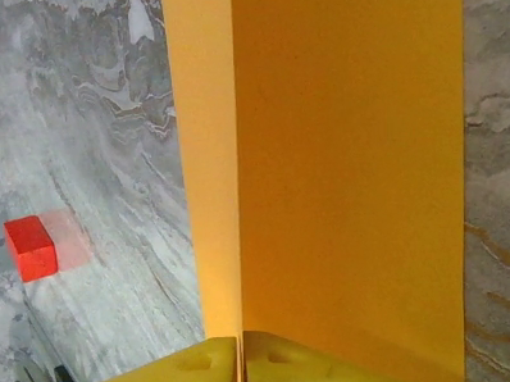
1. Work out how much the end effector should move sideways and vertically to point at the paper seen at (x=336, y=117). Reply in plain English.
Shift 16mm to the right and 44mm up.
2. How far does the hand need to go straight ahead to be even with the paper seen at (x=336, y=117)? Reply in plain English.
Around 11mm to go.
